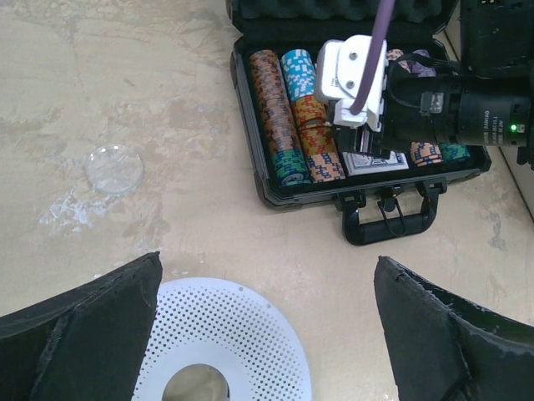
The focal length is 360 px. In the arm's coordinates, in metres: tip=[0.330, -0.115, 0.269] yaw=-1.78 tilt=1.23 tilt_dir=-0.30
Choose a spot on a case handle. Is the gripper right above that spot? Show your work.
Case handle: at (369, 233)
Going straight down, the gripper lands at: (224, 305)
Offset right in the picture ≈ 0.172 m
Offset up in the picture ≈ 0.093 m
Picture right, in the arm's axes = (cos(yaw), sin(yaw)) = (cos(-1.78), sin(-1.78)) = (-0.208, -0.978)
Picture up, in the arm's axes = (-sin(yaw), cos(yaw)) = (0.978, -0.208)
Move = offset right * picture right + offset up * picture up = 0.172 * (-0.208, -0.978) + 0.093 * (0.978, -0.208) = (0.055, -0.188) m
New position = tip + move = (0.330, -0.115) + (0.055, -0.188) = (0.385, -0.303) m
Length of the move = sqrt(0.055^2 + (-0.188)^2) = 0.196 m
Lined up (within 0.02 m)? 0.196 >= 0.02, so no
